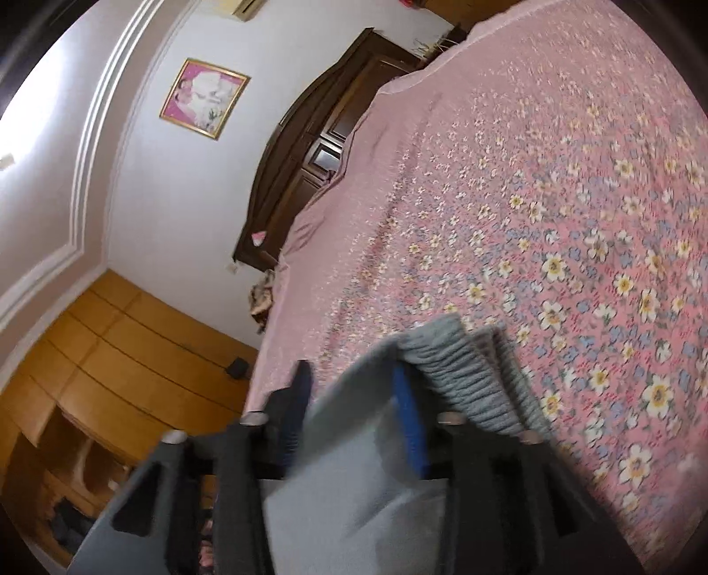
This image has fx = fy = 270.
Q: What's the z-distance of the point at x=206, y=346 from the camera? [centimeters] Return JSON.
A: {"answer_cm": 231.8}
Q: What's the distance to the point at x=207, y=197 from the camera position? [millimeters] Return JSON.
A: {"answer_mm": 2046}
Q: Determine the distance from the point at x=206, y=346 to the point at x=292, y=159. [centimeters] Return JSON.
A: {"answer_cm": 185.3}
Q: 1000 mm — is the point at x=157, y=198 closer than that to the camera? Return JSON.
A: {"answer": false}
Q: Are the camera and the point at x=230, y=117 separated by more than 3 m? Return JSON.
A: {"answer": false}
